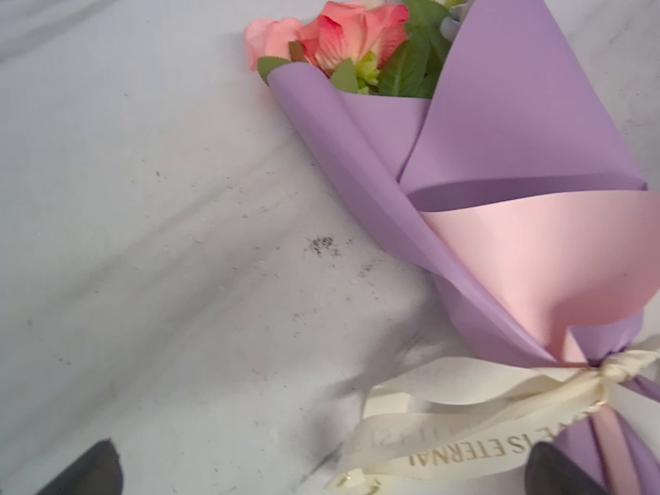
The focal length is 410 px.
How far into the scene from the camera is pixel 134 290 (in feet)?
0.94

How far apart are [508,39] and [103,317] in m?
0.31

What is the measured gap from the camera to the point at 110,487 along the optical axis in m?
0.09

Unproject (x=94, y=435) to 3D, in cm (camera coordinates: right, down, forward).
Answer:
(-14.3, 10.7, 25.3)

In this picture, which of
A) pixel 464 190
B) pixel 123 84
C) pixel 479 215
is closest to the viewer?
pixel 479 215

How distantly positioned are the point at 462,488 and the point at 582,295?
128 millimetres

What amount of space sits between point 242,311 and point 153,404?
76 millimetres

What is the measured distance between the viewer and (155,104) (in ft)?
1.13

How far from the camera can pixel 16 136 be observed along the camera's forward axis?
32.8 cm

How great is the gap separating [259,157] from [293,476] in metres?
0.21

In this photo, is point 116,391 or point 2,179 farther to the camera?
point 2,179

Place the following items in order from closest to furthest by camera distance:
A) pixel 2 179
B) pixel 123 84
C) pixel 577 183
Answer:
pixel 577 183
pixel 2 179
pixel 123 84

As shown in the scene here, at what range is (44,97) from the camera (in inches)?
13.51

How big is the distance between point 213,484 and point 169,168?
212mm

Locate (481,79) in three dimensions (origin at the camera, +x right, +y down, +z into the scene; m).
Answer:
(0.097, -0.101, 0.260)

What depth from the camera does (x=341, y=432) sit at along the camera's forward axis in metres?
0.26

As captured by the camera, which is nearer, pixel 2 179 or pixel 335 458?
pixel 335 458

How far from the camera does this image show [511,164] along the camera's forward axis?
265 mm

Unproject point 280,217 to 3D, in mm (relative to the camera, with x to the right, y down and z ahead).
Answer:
(-38, -22, 312)

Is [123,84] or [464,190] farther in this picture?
[123,84]

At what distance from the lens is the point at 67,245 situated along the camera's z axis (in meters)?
0.30

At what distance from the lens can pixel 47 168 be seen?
31.9cm

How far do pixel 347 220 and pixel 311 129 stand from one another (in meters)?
0.08
